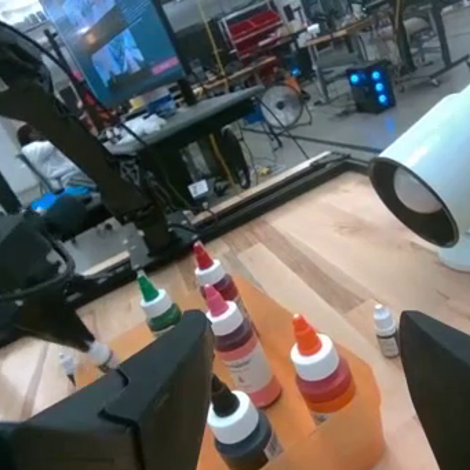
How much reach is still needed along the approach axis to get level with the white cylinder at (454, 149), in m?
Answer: 0.284 metres
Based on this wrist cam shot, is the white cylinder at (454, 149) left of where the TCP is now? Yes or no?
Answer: no
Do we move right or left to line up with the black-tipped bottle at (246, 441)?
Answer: left
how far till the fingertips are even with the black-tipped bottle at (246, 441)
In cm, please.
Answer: 10.3 centimetres
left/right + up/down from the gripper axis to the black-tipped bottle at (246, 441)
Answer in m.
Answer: left by 0.021 metres / down by 0.134 metres
